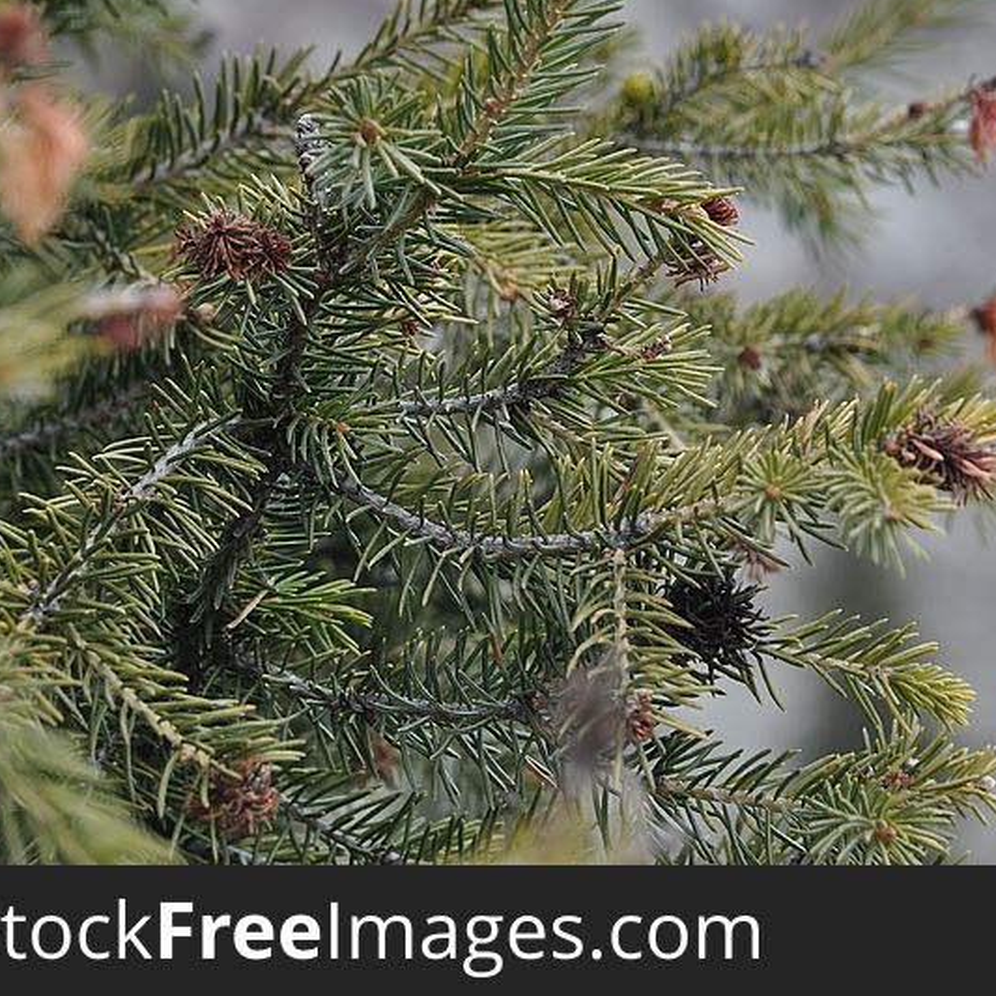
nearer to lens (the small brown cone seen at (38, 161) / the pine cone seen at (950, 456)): the small brown cone
